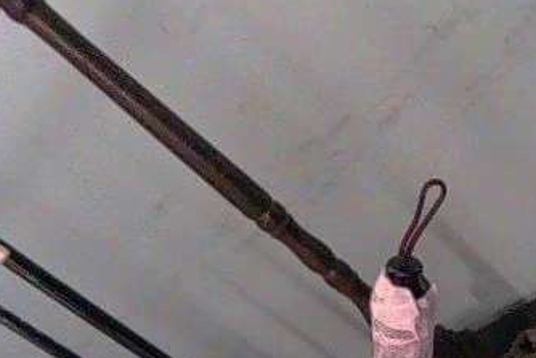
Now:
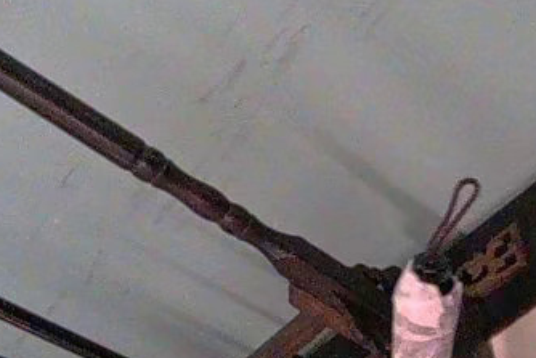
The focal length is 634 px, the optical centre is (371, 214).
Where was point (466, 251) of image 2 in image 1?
[528, 318]
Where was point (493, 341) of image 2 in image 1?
out of view
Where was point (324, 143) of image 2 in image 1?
[409, 200]
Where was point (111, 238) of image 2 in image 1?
[192, 261]
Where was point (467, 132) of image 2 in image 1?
out of view
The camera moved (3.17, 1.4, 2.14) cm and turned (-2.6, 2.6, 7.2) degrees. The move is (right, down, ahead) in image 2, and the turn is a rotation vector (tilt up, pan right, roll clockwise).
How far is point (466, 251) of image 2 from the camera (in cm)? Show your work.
Same point in image 1: (528, 318)
Lens distortion: small
Without the rotation = (528, 318) rotated by (2.6, -2.6, -7.2) degrees = (507, 269)
Parallax in x = 507 - 466 = 41 px
Pixels from centre = 507 - 371 = 136 px
Depth = (focal length * move right - pixels from centre * move ahead) / parallax = (634 * 3.17 - 136 * 2.14) / 41 = (2009.78 - 291.04) / 41 = 1718.74 / 41 = 41.9 cm
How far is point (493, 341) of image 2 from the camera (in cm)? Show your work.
Same point in image 1: out of view, so can't triangulate
Depth: about 34.5 cm
